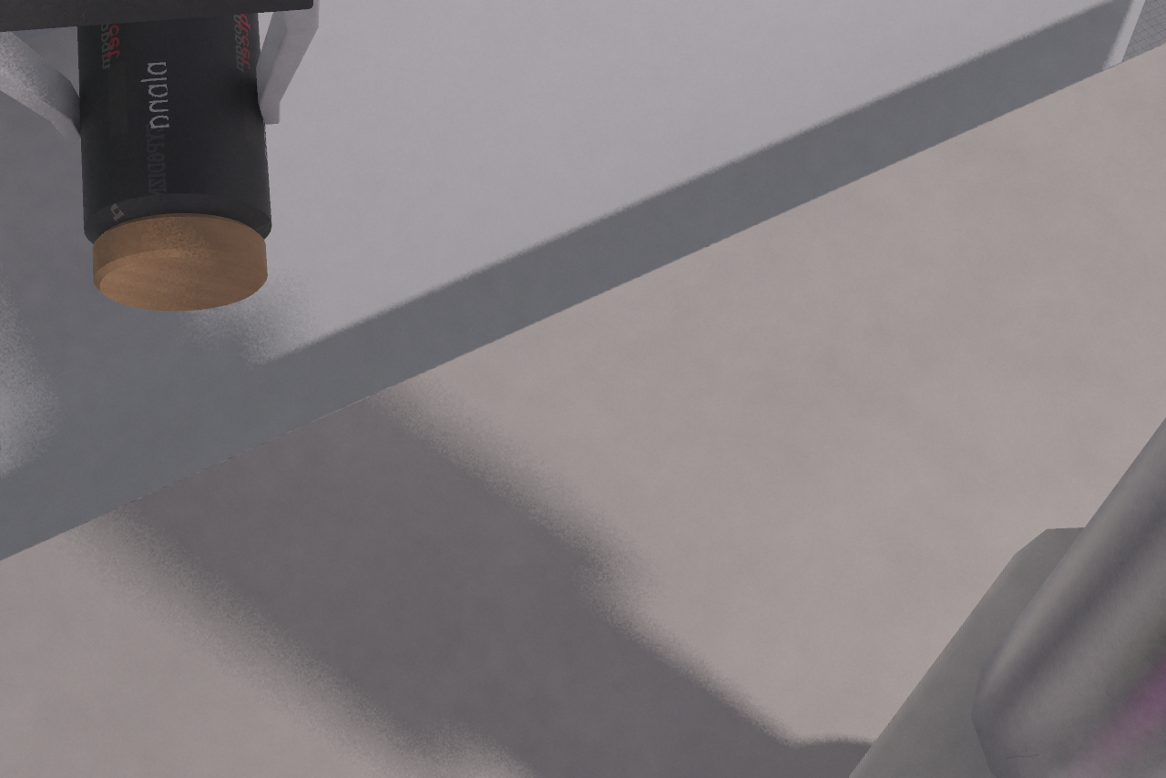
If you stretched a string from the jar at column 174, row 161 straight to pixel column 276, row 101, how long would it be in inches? 1.7
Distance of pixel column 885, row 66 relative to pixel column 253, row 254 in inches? 20.2
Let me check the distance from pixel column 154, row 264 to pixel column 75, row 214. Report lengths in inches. 7.9
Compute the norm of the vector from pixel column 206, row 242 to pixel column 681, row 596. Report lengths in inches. 11.5
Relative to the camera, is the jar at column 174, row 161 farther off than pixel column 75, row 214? No
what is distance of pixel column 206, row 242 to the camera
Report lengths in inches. 21.0
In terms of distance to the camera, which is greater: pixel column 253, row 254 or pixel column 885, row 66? pixel column 885, row 66
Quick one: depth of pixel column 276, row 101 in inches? 21.9
